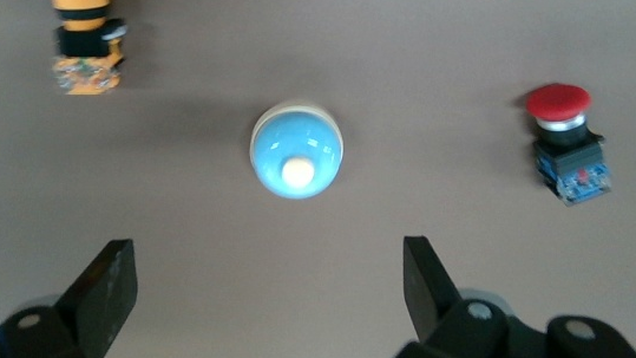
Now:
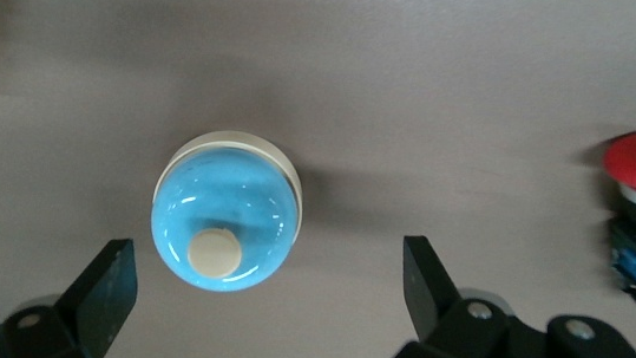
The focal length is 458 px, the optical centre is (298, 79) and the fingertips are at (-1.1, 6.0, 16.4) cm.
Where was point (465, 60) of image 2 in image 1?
[438, 47]
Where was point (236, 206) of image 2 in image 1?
[306, 145]
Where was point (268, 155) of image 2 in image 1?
[320, 115]
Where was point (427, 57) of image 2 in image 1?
[414, 46]
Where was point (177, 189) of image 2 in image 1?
[269, 138]
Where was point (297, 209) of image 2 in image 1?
[340, 146]
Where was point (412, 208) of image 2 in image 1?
[409, 141]
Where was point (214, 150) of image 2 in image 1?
[288, 114]
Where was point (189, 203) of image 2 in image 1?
[276, 146]
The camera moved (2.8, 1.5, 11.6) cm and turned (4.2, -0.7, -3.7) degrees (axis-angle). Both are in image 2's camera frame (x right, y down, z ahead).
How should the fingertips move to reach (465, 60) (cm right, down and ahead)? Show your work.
Match in image 1: (438, 47)
Lens distortion: small
Corrected for the turn = (438, 47) rotated by (-4.2, 0.7, 3.7) degrees = (445, 90)
Parallax in y = 90 - 60 = 30 px
Pixels from centre = 90 - 79 = 11 px
Depth = (focal length * move down - pixels from centre * move ahead) / parallax = (458 * 1.5 - 11 * 11.6) / 30 = (687 - 127.6) / 30 = 559.4 / 30 = 18.6 cm
Right of the camera = (x - centre x) * depth / focal length = (465 - 298) * 18.6 / 458 = 6.8 cm
Down from the camera = (y - centre y) * depth / focal length = (60 - 79) * 18.6 / 458 = -0.8 cm
Offset = (right, down, depth) - fingertips = (6.8, -0.8, 18.6) - (-1.1, 6.0, 16.4) = (7.9, -6.8, 2.2) cm
Between the fingers? no
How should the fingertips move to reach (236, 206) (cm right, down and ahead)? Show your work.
Match in image 1: (306, 145)
Lens distortion: small
Corrected for the turn = (306, 145) rotated by (-4.2, 0.7, 3.7) degrees = (306, 180)
Parallax in x = 306 - 236 = 70 px
Pixels from centre = 306 - 298 = 8 px
Depth = (focal length * move right - pixels from centre * move ahead) / parallax = (458 * 2.8 - 8 * 11.6) / 70 = (1282.4 - 92.8) / 70 = 1189.6 / 70 = 17.0 cm
Right of the camera = (x - centre x) * depth / focal length = (236 - 298) * 17.0 / 458 = -2.3 cm
Down from the camera = (y - centre y) * depth / focal length = (206 - 79) * 17.0 / 458 = 4.7 cm
Offset = (right, down, depth) - fingertips = (-2.3, 4.7, 17.0) - (-1.1, 6.0, 16.4) = (-1.2, -1.3, 0.6) cm
Between the fingers? maybe
